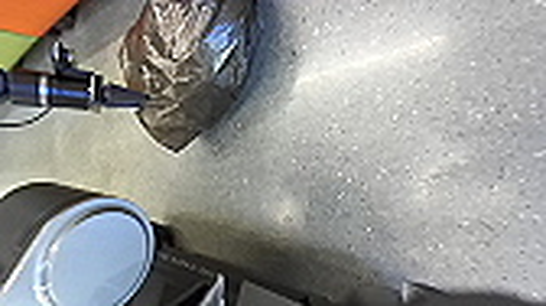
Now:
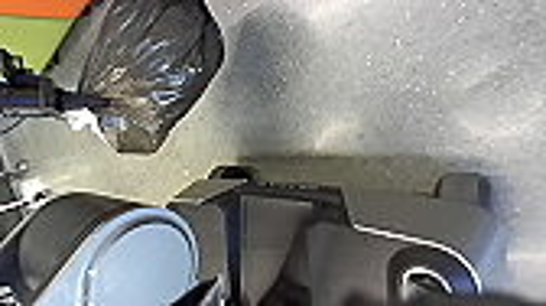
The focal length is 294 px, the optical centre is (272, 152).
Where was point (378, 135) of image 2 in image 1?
[306, 221]
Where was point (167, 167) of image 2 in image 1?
hidden
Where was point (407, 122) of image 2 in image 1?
[336, 213]
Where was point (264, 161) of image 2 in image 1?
[191, 223]
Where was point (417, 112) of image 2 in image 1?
[346, 205]
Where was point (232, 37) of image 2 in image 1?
hidden
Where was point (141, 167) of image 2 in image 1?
hidden
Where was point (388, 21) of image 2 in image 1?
[328, 103]
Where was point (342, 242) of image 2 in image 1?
out of view
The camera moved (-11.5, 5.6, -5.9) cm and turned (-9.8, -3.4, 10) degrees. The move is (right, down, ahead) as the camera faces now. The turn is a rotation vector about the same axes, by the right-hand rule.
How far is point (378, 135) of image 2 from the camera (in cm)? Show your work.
In image 1: (306, 221)
Lens distortion: small
With the camera's turn undone = (306, 221) rotated by (9.8, 3.4, -10) degrees = (330, 162)
Shift in x = 330 - 378 = -48 px
Pixels from centre = 330 - 272 = 58 px
Depth = (focal length * move right - pixels from centre * move ahead) / shift = (294 * (-11.5) - 58 * (-5.9)) / (-48) = (-3381 - (-342.2)) / (-48) = -3038.8 / (-48) = 63.3 cm
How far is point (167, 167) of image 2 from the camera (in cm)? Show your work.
In image 1: hidden, so can't triangulate
Depth: about 114.7 cm
